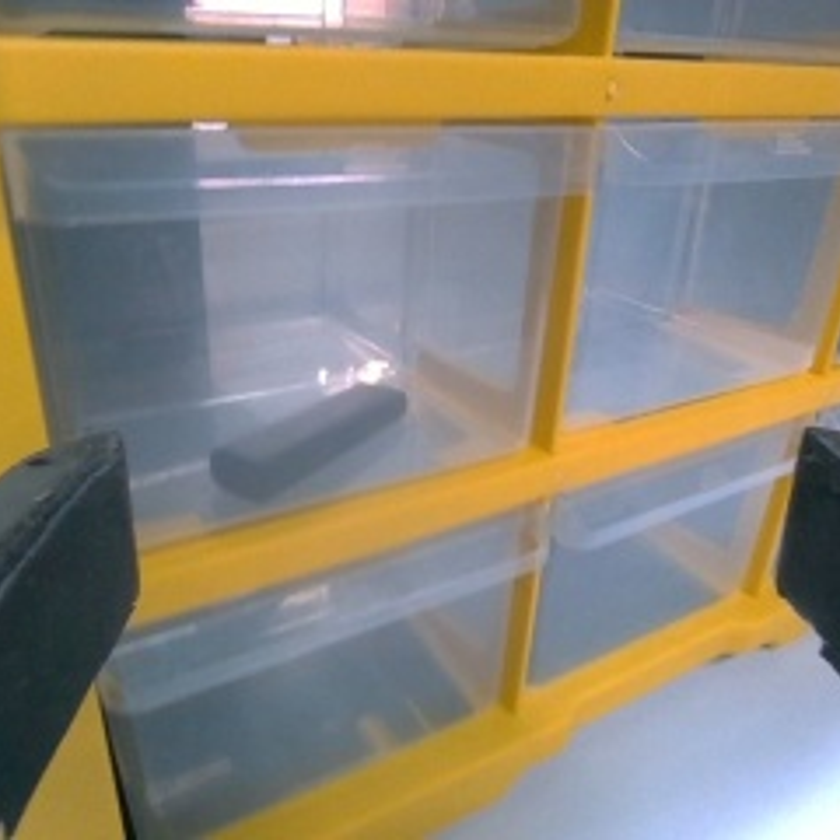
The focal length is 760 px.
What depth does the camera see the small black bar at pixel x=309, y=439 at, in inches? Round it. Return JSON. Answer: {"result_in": 6}
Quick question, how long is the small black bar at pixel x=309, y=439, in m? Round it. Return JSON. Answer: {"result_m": 0.05}
